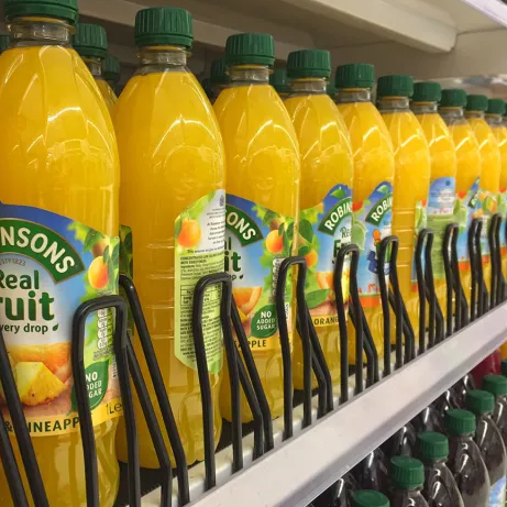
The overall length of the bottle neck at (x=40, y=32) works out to 3.6 cm.
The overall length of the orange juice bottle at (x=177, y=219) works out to 28.8 cm.
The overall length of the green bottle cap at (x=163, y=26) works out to 3.6 cm.
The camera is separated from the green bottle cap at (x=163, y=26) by 58.8 cm.
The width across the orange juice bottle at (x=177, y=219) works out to 6.5 cm.
